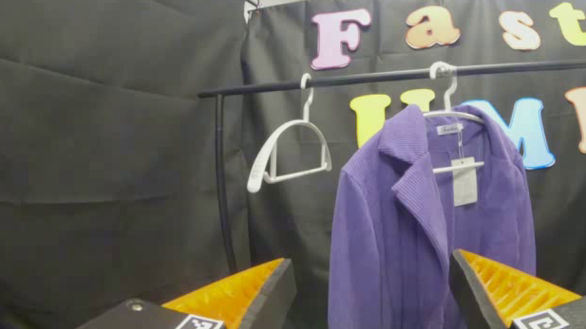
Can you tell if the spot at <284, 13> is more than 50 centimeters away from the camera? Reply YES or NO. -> YES
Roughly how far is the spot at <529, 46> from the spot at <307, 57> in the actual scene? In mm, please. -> About 872 millimeters apart.
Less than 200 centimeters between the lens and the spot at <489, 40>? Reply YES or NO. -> YES
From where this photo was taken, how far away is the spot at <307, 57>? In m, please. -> I'd estimate 1.128 meters.
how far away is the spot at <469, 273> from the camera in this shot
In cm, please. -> The depth is 11.4 centimeters.
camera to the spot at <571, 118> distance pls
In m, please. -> It's roughly 0.678 meters from the lens.
